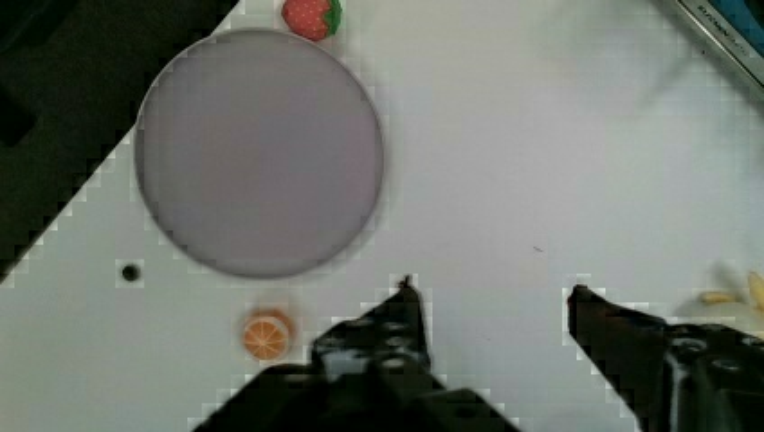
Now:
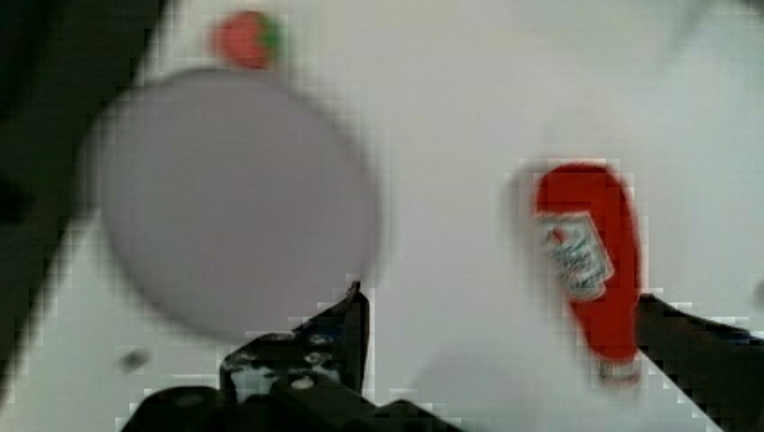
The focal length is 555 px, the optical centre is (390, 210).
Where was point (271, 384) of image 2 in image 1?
on the gripper
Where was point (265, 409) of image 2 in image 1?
on the gripper
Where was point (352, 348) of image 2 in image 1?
on the gripper
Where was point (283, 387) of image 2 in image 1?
on the gripper
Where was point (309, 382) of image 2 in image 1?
on the gripper
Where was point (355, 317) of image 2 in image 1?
on the gripper
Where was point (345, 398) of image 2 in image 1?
on the gripper
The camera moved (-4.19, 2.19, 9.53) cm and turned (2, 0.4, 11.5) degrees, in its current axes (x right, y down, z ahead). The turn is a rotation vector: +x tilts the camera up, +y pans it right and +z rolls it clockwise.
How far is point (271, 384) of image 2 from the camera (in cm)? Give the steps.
Match in image 1: it moves with the camera, so can't triangulate
Estimated depth ≈ 10.2 cm
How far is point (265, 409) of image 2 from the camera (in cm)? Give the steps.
Match in image 1: it moves with the camera, so can't triangulate
Estimated depth ≈ 9.8 cm
